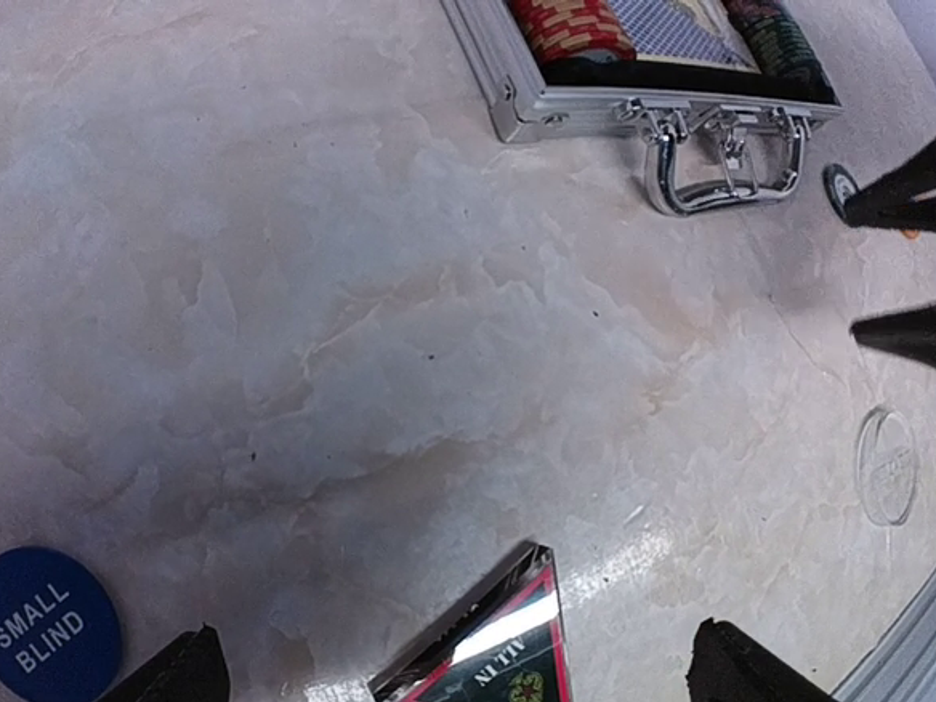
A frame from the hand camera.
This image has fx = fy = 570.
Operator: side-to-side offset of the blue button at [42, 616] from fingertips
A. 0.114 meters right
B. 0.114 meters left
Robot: B. 0.114 meters left
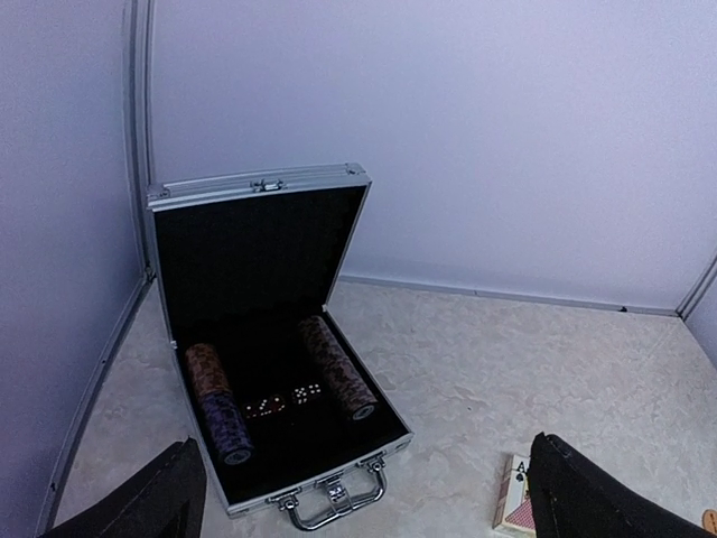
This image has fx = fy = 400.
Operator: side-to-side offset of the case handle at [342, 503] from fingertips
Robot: 0.018 meters left
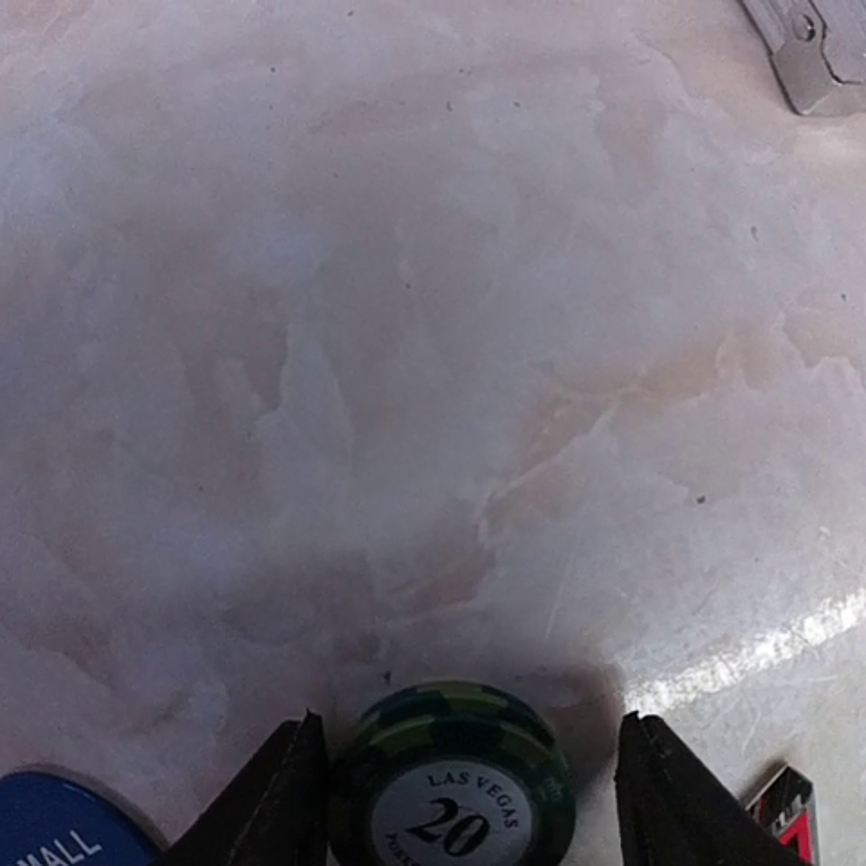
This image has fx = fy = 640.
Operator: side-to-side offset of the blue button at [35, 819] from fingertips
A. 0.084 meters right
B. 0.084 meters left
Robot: B. 0.084 meters left
